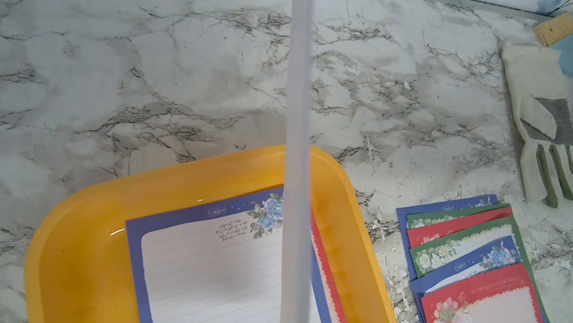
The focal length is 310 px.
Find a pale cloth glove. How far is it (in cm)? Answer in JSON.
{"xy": [556, 177], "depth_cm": 46.6}
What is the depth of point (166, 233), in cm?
28.3
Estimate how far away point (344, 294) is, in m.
0.303
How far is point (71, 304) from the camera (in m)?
0.232
